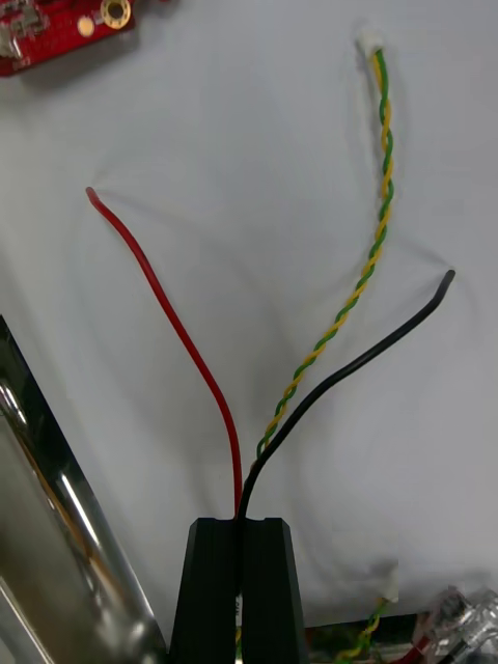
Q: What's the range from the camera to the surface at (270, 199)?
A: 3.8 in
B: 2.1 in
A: A
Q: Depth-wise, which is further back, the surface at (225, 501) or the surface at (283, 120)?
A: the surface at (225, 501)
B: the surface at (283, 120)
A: A
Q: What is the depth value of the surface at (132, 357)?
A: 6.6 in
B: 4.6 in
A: B
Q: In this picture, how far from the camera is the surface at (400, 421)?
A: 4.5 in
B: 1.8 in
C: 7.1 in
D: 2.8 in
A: A
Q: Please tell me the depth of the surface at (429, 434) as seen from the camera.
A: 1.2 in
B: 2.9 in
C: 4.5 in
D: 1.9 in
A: C
